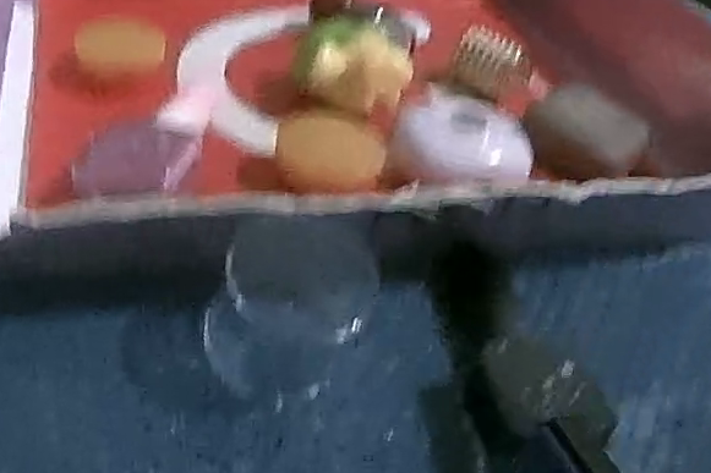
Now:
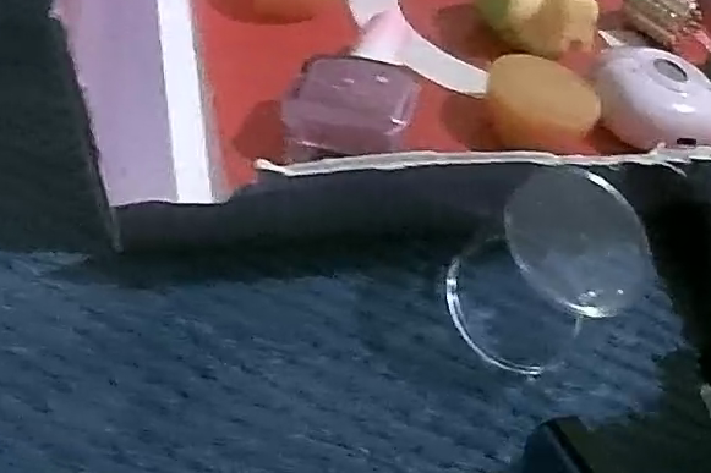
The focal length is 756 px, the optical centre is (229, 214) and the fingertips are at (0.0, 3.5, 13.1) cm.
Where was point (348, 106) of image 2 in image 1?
[132, 164]
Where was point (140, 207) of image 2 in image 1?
out of view
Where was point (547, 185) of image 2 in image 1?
[272, 228]
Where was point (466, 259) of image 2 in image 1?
[224, 297]
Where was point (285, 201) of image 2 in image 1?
[41, 246]
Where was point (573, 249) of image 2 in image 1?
[329, 289]
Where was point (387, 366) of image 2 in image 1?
[140, 387]
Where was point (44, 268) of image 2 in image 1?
out of view
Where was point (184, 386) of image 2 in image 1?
out of view
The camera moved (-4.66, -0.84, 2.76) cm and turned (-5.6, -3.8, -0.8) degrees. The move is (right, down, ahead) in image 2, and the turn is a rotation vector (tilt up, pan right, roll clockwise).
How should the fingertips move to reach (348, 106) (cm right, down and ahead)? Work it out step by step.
Match in image 1: (132, 164)
Lens distortion: small
Without the rotation = (132, 164) rotated by (5.6, 3.8, 0.8) degrees = (183, 89)
Shift in x = 183 - 348 = -165 px
Pixels from centre = 183 - 229 = -46 px
Depth = (focal length * move right - pixels from centre * move ahead) / shift = (756 * (-4.66) - (-46) * 2.76) / (-165) = (-3522.96 - (-126.96)) / (-165) = -3396 / (-165) = 20.6 cm
Right of the camera = (x - centre x) * depth / focal length = (348 - 229) * 20.6 / 756 = 3.2 cm
Down from the camera = (y - centre y) * depth / focal length = (106 - 214) * 20.6 / 756 = -2.9 cm
From the fingertips = (right, down, depth) - fingertips = (3.2, -2.9, 20.6) - (0.0, 3.5, 13.1) = (3.2, -6.4, 7.5) cm
Is that point where the fingertips would close? no
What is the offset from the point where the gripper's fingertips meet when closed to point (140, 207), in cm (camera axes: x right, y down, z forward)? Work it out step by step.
Match in image 1: out of view, so can't triangulate
Estimated depth: about 16.3 cm
Right of the camera = (x - centre x) * depth / focal length = (140 - 229) * 16.3 / 756 = -1.9 cm
Down from the camera = (y - centre y) * depth / focal length = (207 - 214) * 16.3 / 756 = -0.2 cm
From the fingertips = (right, down, depth) - fingertips = (-1.9, -0.2, 16.3) - (0.0, 3.5, 13.1) = (-1.9, -3.7, 3.2) cm
Is that point where the fingertips would close? no
